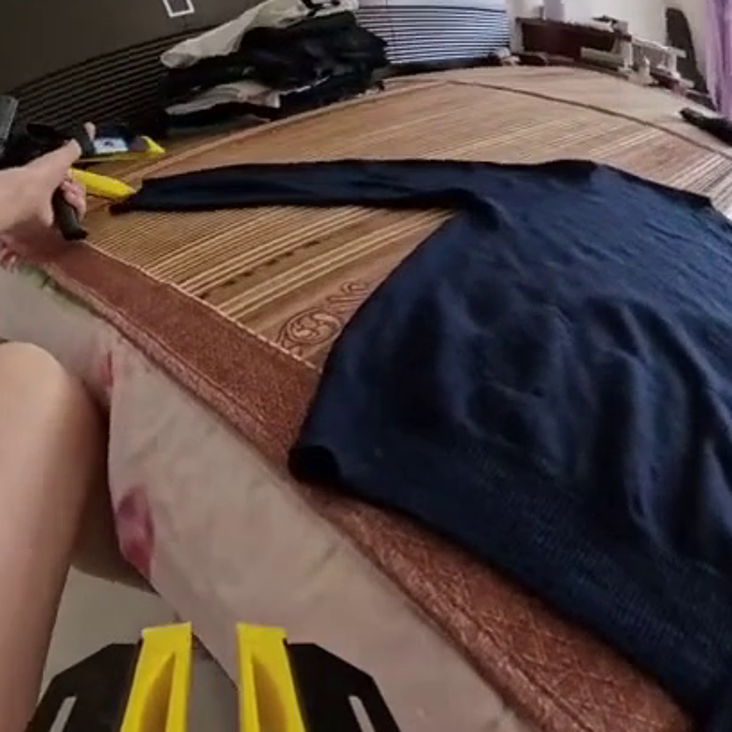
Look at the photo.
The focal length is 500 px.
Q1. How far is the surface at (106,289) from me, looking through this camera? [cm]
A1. Approximately 61.0 centimetres.

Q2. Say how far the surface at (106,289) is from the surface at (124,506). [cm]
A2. Around 29.9 centimetres, point to point.

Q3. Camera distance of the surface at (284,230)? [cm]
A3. About 70.5 centimetres from the camera.

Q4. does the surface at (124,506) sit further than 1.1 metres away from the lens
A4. No.

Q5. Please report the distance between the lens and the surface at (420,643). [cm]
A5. It's roughly 26.9 centimetres from the lens.

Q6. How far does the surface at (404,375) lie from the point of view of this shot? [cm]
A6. Roughly 42.1 centimetres from the viewpoint.

